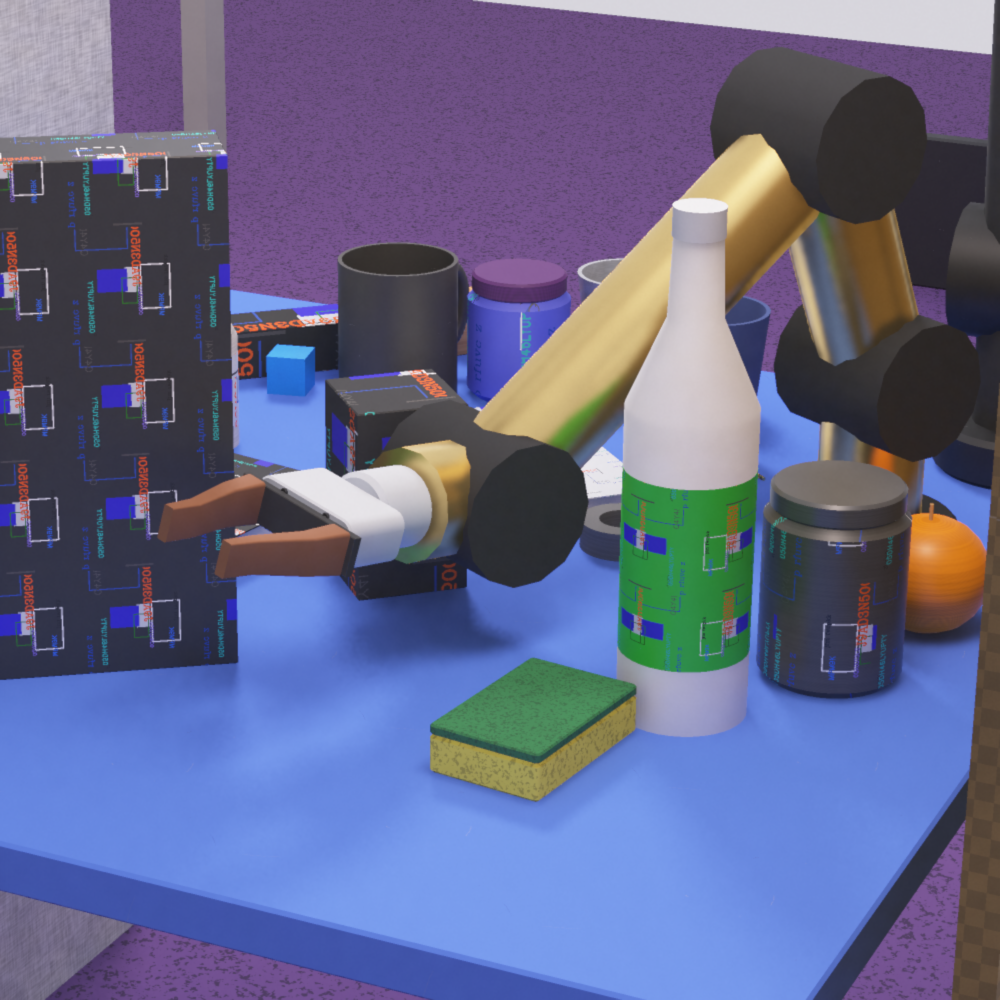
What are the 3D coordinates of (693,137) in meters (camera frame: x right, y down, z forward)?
(0.375, -0.702, 5.610)

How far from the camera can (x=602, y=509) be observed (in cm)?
192.6

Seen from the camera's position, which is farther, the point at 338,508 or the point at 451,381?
the point at 451,381

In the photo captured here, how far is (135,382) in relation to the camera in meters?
1.66

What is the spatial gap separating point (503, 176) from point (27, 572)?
3696 mm

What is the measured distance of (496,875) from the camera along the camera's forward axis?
58.65 inches

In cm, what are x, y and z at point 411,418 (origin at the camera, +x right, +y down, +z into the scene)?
(-5.4, -5.0, 176.2)

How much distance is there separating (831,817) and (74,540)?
1.535 feet

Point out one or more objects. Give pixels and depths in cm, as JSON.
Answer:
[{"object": "block", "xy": [290, 370], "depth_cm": 218.6}]

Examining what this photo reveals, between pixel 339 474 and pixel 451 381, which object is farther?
pixel 451 381

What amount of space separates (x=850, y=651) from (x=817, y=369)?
0.23 meters

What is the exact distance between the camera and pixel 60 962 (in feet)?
8.55

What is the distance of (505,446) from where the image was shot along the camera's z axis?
1.70 metres

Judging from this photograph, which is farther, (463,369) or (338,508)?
(463,369)

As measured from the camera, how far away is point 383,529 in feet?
5.35

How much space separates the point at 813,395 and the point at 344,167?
3.60m

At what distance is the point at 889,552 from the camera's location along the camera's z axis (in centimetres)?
166.7

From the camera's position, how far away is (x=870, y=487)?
1.68 meters
